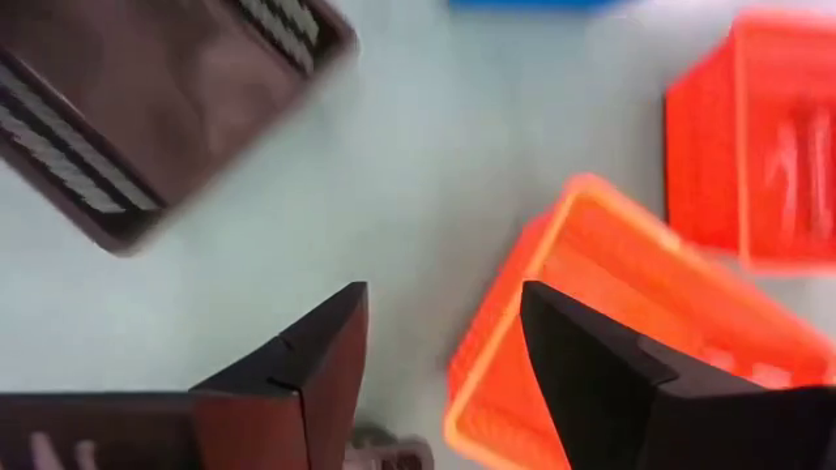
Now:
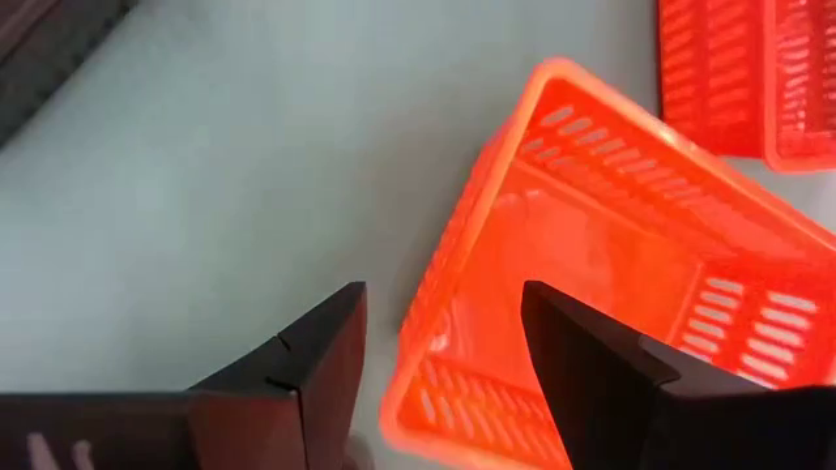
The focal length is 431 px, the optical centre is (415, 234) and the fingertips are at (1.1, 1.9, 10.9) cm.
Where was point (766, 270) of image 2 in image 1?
[749, 347]
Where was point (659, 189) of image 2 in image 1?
[661, 275]
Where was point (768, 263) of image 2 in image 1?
[750, 341]
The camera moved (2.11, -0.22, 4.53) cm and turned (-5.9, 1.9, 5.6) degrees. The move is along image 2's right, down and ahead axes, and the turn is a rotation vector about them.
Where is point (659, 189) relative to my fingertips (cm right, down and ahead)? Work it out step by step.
In image 1: (661, 275)
Lens distortion: small, but there's too little parallax to triangulate reliably
Depth ≈ 15.7 cm
Right of the camera = (x - centre x) · depth / focal length = (659 - 415) · 15.7 / 431 = 8.9 cm
Down from the camera = (y - centre y) · depth / focal length = (189 - 234) · 15.7 / 431 = -1.6 cm
From the fingertips = (right, down, depth) - fingertips = (8.9, -1.6, 15.7) - (1.1, 1.9, 10.9) = (7.8, -3.5, 4.8) cm
Would the fingertips close on that exact spot? no
